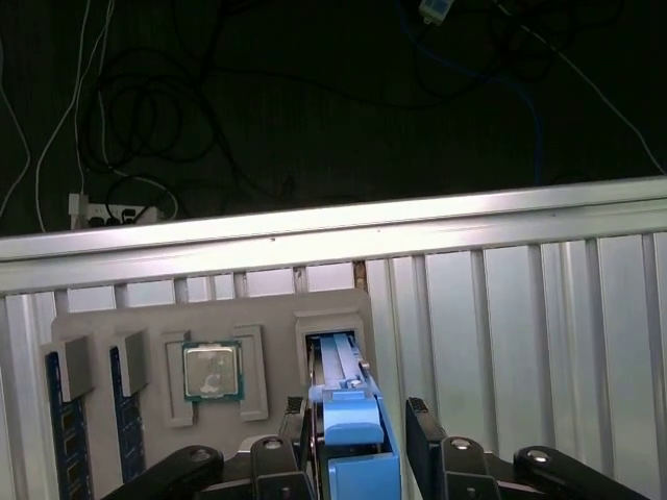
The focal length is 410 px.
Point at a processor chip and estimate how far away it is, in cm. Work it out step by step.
Position in the image: (212, 364)
Edges: (212, 343), (213, 399)
Span in pixels = √((213 - 212)² + (399 - 343)²) = 56 px
True span ≈ 3.5 cm
Depth = focal length × true span / span in pixels = 410 × 3.5 / 56 = 25.6 cm
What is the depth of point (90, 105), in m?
1.098
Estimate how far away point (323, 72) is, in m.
1.096
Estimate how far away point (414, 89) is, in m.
1.105
